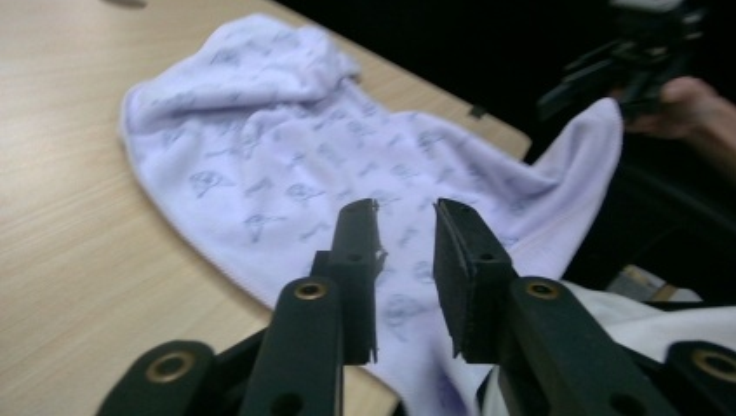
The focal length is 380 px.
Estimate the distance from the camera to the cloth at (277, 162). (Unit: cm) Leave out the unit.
31.8
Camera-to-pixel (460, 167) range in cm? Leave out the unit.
37.2
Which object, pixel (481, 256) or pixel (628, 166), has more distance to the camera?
pixel (628, 166)
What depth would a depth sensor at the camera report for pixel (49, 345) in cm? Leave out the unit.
17.0
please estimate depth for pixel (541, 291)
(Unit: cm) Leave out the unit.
7.1
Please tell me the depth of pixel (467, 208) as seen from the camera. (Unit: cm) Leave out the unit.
10.0
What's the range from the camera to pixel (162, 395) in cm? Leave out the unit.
5.0
